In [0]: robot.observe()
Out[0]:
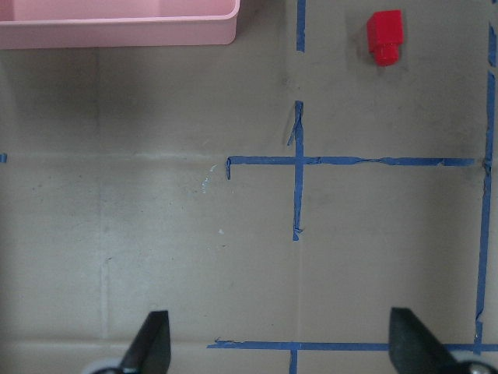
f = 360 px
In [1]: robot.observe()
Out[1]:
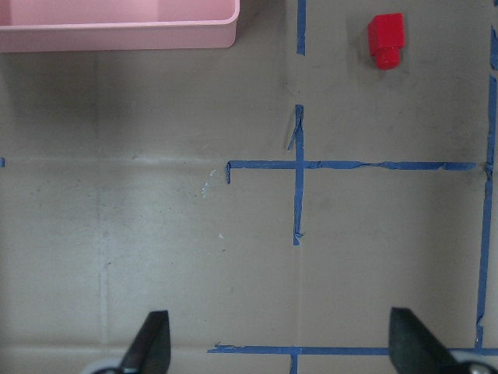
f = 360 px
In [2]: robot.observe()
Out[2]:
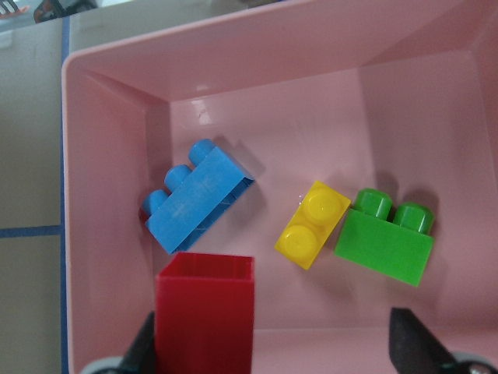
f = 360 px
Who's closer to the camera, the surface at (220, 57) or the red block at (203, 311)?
red block at (203, 311)
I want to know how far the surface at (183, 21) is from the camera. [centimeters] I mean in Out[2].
35.4
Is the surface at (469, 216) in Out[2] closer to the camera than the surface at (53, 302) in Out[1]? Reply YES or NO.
YES
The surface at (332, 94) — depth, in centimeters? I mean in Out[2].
31.0
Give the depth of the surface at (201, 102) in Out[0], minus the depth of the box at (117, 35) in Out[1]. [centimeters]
7.5
